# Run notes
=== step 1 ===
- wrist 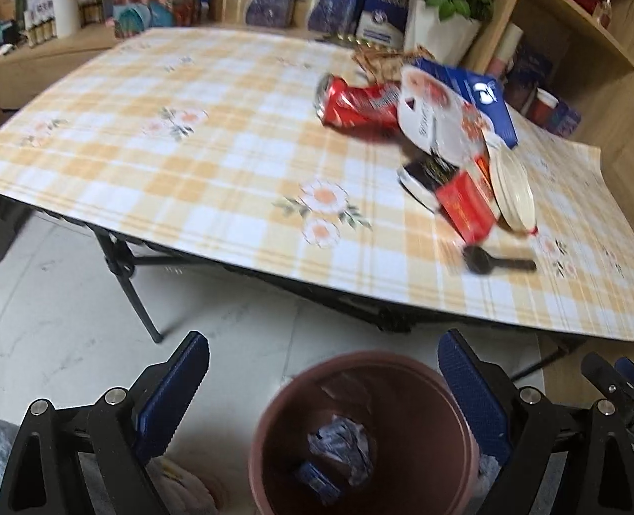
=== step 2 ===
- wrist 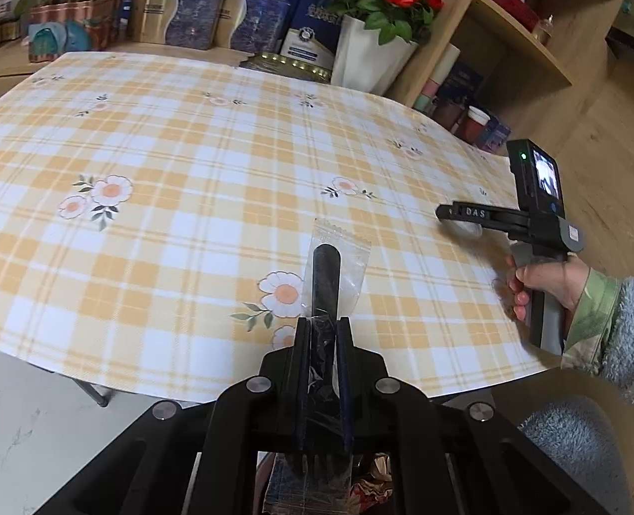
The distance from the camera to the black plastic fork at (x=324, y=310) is 12.9 centimeters.
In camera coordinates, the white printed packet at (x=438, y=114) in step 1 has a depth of 29.0 centimeters.
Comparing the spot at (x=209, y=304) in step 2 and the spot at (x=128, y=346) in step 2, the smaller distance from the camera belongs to the spot at (x=128, y=346) in step 2.
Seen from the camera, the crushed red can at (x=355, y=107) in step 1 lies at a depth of 27.3 centimeters.
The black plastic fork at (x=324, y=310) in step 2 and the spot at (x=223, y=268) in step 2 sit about 10.8 centimeters from each other.
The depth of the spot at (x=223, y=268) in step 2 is 21.1 centimeters.
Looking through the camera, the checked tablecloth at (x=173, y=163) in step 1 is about 23.2 centimeters away.
